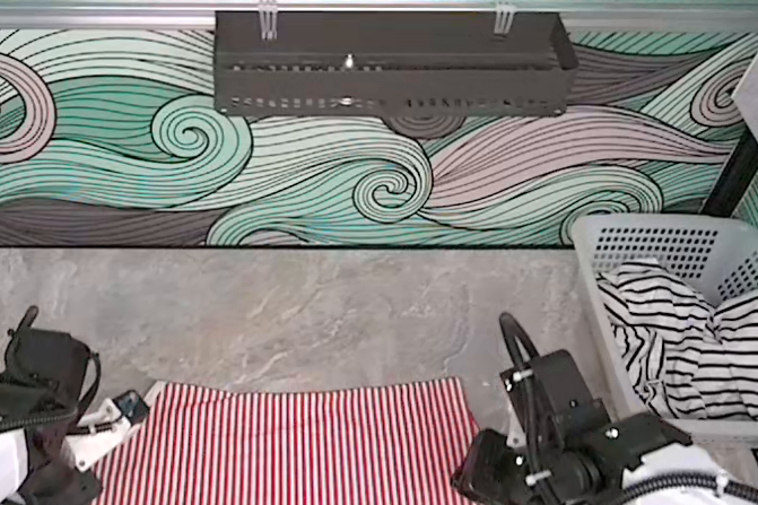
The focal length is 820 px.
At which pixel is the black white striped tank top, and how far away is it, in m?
(689, 355), 1.060 m
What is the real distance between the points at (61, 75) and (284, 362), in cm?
47.1
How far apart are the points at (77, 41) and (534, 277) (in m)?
0.72
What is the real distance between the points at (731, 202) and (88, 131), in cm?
91.8
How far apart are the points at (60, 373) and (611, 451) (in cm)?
45.6
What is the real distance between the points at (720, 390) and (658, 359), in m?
0.08
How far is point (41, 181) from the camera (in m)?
1.16
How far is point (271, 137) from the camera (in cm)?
111.9
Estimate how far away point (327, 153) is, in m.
1.14
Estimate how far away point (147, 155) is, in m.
1.16
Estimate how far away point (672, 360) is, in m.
1.06
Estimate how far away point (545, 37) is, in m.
0.97
